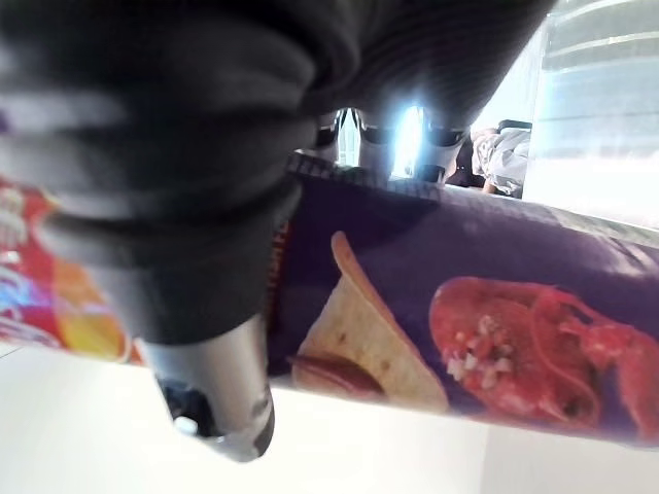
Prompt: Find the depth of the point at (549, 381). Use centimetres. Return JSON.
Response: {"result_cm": 9.0}

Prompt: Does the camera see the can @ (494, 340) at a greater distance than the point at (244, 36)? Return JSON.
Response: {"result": true}

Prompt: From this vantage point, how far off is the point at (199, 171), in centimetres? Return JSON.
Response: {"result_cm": 4.6}

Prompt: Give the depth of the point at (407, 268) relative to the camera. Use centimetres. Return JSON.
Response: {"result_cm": 8.8}

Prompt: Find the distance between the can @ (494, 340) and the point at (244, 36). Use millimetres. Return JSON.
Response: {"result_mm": 93}

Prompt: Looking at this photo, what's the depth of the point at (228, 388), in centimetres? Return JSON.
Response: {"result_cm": 6.9}

